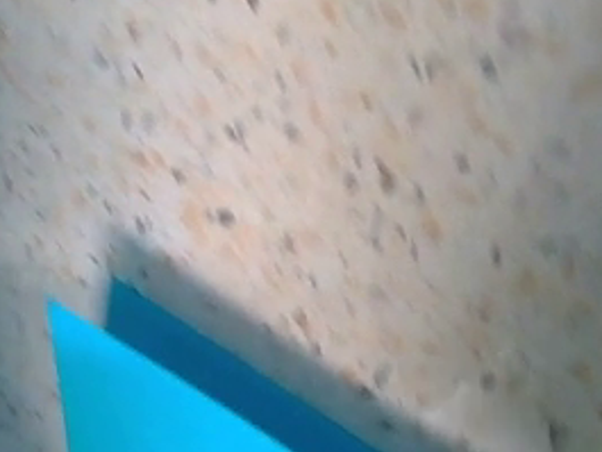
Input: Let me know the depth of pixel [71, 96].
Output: 155 mm.
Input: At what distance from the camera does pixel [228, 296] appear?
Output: 133 mm.
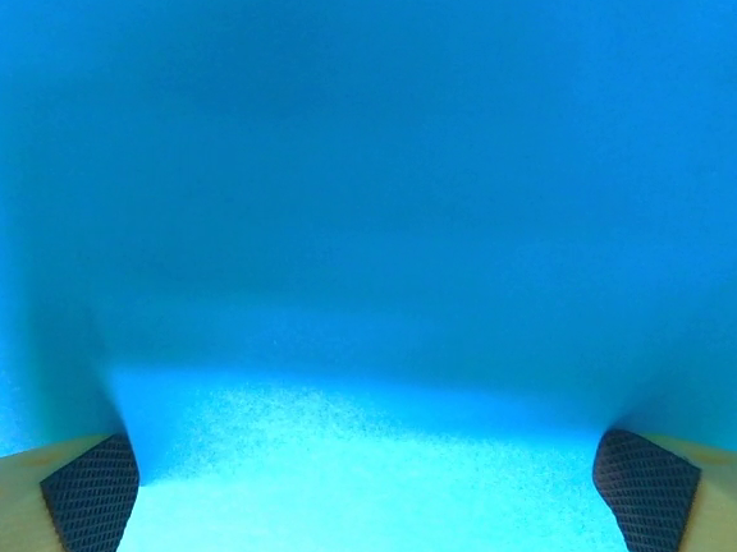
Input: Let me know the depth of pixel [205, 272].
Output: 80 mm.
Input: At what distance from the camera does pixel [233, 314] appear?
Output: 82 mm.
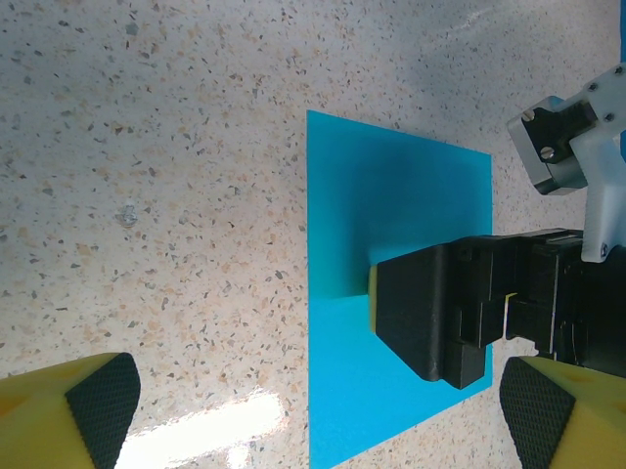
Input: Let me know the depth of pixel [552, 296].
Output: 144 mm.
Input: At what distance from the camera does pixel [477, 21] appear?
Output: 299 mm.
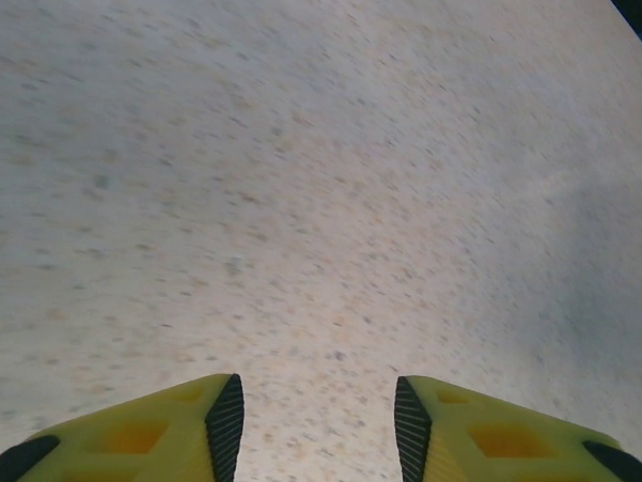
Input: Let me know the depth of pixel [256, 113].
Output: 203 mm.
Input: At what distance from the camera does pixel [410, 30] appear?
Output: 274 mm.
